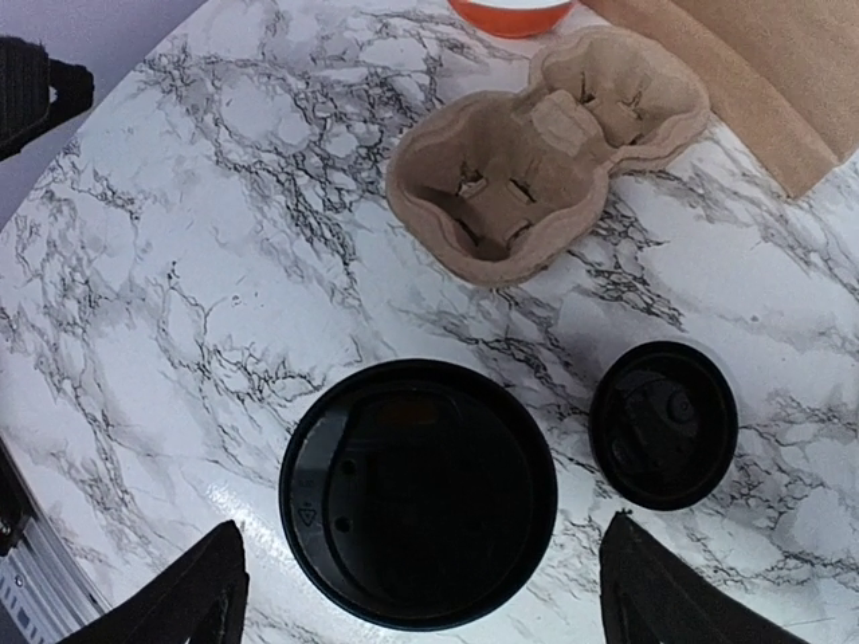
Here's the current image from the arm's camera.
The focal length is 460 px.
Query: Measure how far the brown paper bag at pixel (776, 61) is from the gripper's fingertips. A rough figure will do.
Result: approx. 33 centimeters
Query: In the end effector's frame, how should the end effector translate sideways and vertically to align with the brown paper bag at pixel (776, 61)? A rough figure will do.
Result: 23 centimeters right; 15 centimeters up
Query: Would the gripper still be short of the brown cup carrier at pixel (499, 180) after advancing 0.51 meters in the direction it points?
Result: no
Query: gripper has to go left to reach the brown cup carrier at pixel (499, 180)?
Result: no
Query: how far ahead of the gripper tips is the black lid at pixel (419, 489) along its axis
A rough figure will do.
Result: approx. 3 centimeters
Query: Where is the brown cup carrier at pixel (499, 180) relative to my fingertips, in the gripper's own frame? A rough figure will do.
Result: 5 centimeters right; 4 centimeters up; 22 centimeters forward
